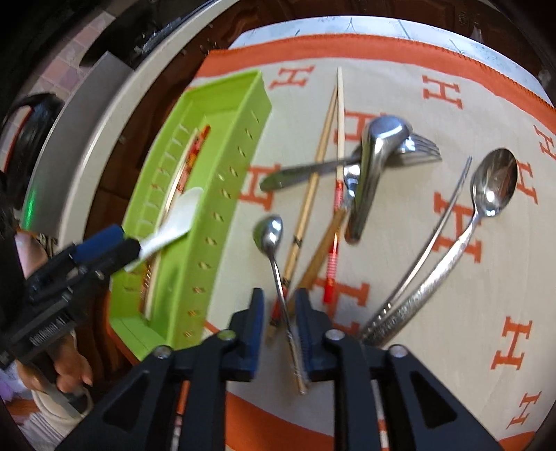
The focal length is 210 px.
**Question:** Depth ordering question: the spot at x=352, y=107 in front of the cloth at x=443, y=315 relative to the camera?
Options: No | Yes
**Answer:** No

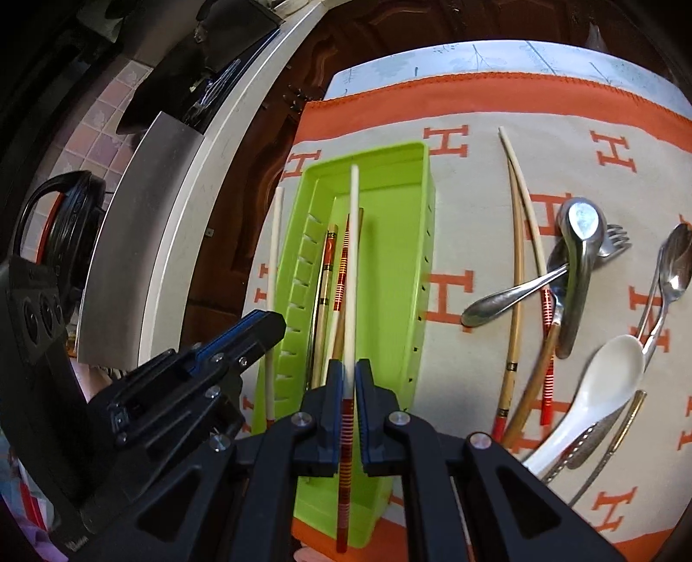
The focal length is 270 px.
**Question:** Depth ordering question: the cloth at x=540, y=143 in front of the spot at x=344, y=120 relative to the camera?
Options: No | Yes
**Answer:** Yes

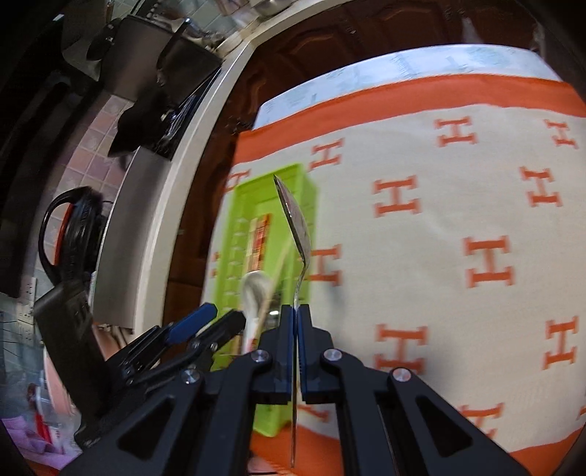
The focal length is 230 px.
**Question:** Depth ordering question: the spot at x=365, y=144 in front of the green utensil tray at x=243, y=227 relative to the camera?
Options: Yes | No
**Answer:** Yes

